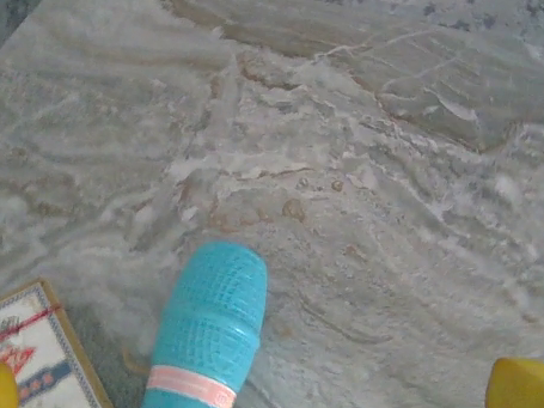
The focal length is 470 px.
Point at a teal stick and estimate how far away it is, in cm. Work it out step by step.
Pixel: (203, 377)
Opposite edges: (152, 364), (240, 388)
Apparent size = √((240 − 152)² + (388 − 364)²) = 91 px
Actual size ≈ 3.7 cm
Distance from the camera = focal length × actual size / apparent size = 470 × 3.7 / 91 = 19.1 cm
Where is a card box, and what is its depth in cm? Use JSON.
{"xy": [34, 377], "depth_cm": 19.8}
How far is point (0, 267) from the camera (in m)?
0.246
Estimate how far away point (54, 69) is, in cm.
33.5
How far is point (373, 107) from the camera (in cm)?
33.3
